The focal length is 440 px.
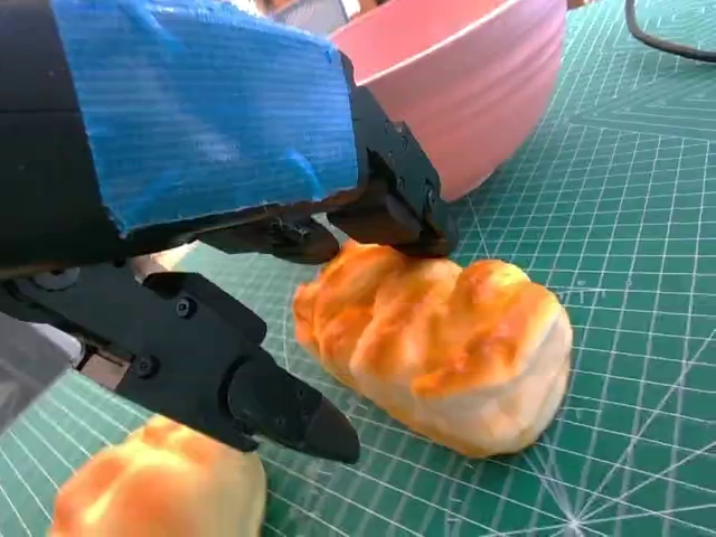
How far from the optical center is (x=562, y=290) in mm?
177

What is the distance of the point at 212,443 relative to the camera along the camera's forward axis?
0.154 meters

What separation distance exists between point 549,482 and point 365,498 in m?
0.059

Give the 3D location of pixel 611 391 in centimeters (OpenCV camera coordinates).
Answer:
(8.0, 3.8, 13.7)

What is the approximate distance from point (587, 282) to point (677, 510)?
0.285 ft

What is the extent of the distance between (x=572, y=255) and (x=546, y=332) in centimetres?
8.2

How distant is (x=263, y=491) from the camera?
16.1 centimetres

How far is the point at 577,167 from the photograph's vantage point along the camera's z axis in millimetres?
235

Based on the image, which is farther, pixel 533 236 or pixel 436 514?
pixel 533 236

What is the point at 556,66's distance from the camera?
218 millimetres

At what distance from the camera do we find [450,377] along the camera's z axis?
120 millimetres

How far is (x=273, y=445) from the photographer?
0.183 meters

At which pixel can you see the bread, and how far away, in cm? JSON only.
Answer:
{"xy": [448, 348], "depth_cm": 12.6}

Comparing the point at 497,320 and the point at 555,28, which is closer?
the point at 497,320

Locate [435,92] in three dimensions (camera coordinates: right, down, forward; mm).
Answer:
(33, -75, 183)

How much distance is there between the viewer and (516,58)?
0.621 ft

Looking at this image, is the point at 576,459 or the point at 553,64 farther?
the point at 553,64

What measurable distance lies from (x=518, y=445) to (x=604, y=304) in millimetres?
70
